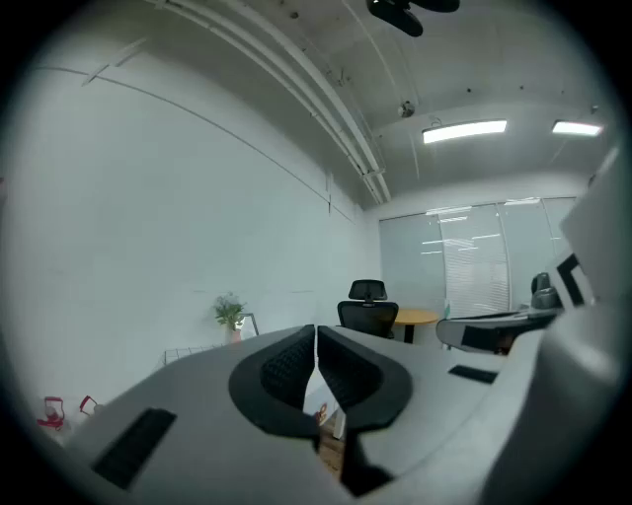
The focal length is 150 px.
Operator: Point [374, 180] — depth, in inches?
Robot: about 93.1 inches
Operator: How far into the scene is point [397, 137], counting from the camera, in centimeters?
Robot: about 226.5 centimeters
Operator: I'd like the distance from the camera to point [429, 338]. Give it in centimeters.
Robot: about 193.8 centimeters
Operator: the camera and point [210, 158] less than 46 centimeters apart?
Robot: nope
